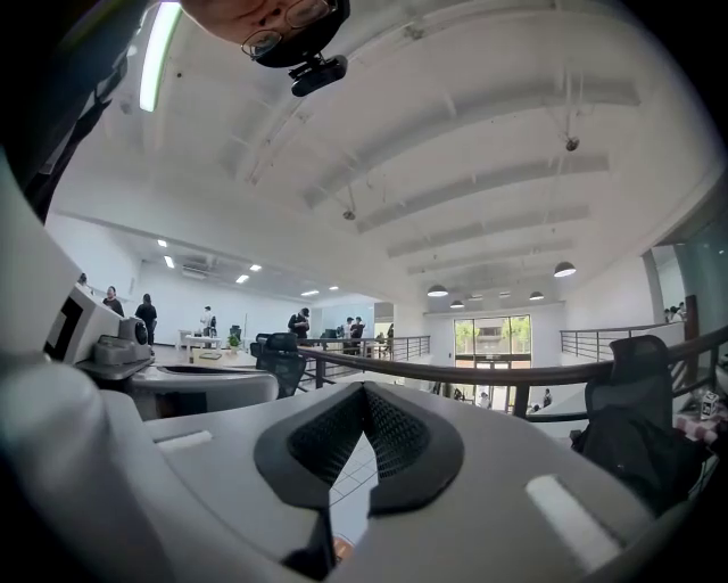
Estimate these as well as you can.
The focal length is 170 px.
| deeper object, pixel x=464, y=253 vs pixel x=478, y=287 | pixel x=478, y=287 |
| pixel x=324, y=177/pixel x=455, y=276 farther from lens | pixel x=455, y=276 |
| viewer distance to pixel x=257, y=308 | 5.95 metres |
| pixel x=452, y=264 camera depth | 5.05 metres |
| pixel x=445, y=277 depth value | 5.94 metres |
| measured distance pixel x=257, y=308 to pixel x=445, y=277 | 7.15 metres |
